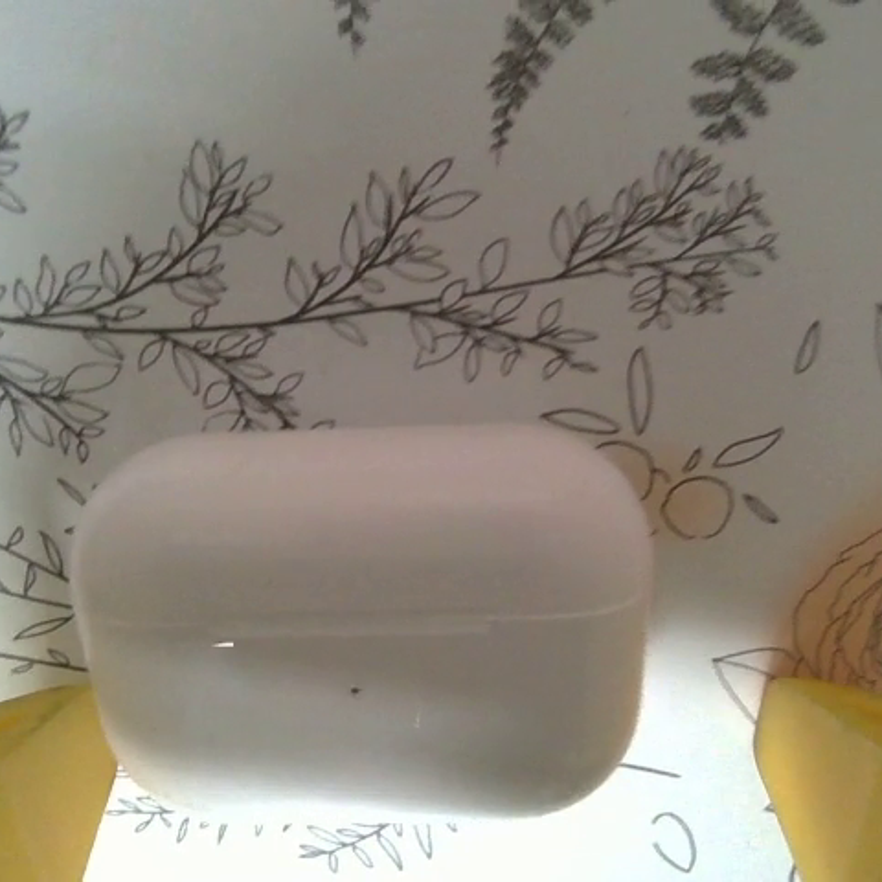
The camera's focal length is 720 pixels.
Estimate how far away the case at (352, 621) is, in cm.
7.7
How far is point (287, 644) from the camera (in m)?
0.073
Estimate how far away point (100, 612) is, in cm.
7.4
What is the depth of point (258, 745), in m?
0.076
